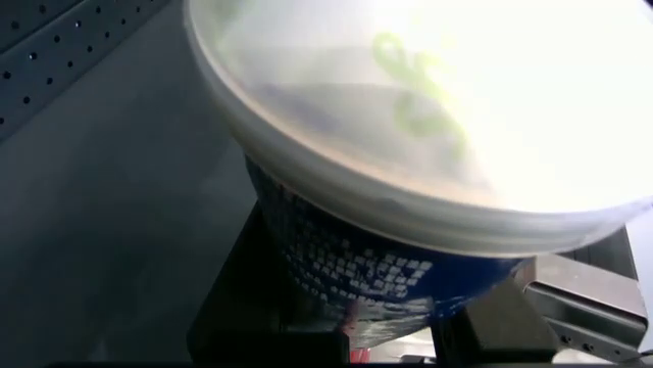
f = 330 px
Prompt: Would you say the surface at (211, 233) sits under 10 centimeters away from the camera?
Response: no

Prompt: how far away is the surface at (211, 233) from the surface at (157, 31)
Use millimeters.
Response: roughly 258 millimeters

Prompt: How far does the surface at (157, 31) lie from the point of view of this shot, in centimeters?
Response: roughly 36.3 centimeters

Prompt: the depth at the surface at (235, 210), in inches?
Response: roughly 10.2 inches

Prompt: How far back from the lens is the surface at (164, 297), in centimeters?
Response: roughly 21.9 centimeters

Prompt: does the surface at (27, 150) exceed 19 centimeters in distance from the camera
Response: yes

